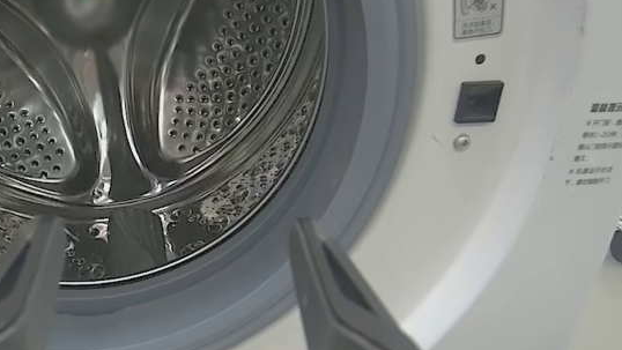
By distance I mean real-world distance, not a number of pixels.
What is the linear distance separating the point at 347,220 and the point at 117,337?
0.153 meters

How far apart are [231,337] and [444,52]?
19.7 centimetres

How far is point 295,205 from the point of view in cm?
30.7

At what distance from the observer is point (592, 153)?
1.049 feet

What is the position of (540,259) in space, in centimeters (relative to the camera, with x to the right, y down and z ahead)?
(12.6, 4.8, 34.9)

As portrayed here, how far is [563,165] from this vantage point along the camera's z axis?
31.8 cm

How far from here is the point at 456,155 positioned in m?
0.316

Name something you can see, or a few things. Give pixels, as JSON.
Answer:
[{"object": "perforated steel drum", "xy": [59, 37]}]

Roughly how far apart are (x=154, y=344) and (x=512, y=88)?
0.787 feet

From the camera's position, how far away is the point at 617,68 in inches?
11.72

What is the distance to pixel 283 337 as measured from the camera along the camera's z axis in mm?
340

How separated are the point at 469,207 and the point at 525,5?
0.103m

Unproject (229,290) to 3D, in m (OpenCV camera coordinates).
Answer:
(-0.047, 0.068, 0.328)

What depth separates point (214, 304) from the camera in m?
0.330

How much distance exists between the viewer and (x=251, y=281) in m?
0.326
